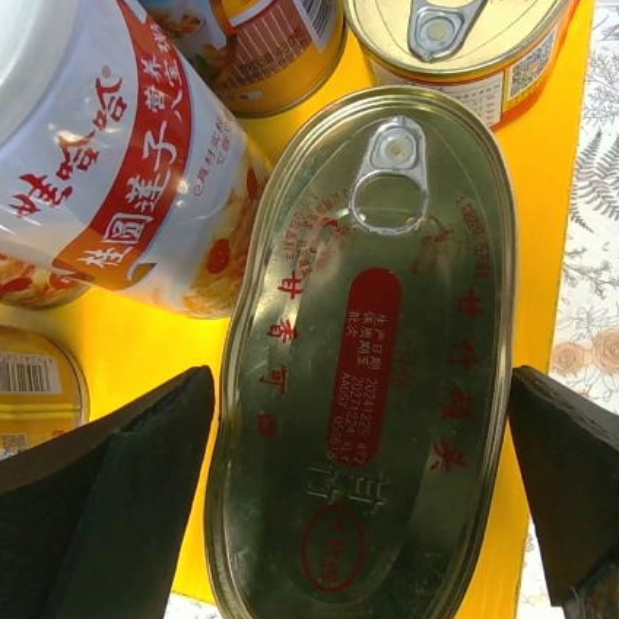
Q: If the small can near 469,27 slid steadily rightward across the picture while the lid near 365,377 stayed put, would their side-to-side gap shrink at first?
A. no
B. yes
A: A
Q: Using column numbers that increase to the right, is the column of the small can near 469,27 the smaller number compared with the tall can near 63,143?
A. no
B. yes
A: A
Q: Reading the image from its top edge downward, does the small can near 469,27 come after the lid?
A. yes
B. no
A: B
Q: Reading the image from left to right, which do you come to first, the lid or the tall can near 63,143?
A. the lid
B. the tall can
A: B
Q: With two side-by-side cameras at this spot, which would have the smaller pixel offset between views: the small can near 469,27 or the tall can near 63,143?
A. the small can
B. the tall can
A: A
